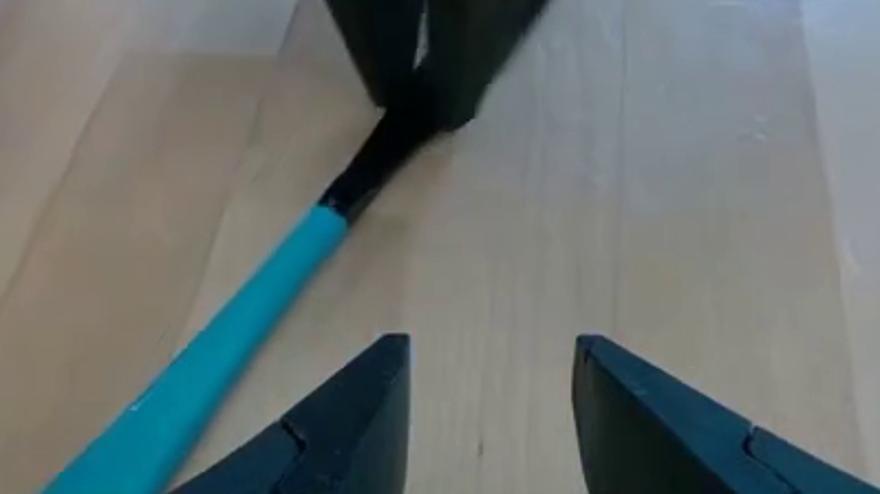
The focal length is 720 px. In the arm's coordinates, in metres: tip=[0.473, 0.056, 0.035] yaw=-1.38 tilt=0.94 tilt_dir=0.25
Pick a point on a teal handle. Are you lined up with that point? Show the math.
Teal handle: pixel (241, 323)
Spot straight below the gripper: (490, 444)
Error right in the picture ≈ -0.054 m
Error up in the picture ≈ 0.027 m
Picture right, in the arm's axes = (cos(yaw), sin(yaw)) = (cos(-1.38), sin(-1.38)) = (0.190, -0.982)
Picture up, in the arm's axes = (-sin(yaw), cos(yaw)) = (0.982, 0.190)
Move = error right · picture right + error up · picture up = -0.054 · (0.190, -0.982) + 0.027 · (0.982, 0.190) = (0.016, 0.058) m
New position = tip + move = (0.473, 0.056) + (0.016, 0.058) = (0.489, 0.114) m
Distance to move = √(0.016² + 0.058²) = 0.060 m
Lined up (within 0.02 m)? 0.060 ≥ 0.02, so no
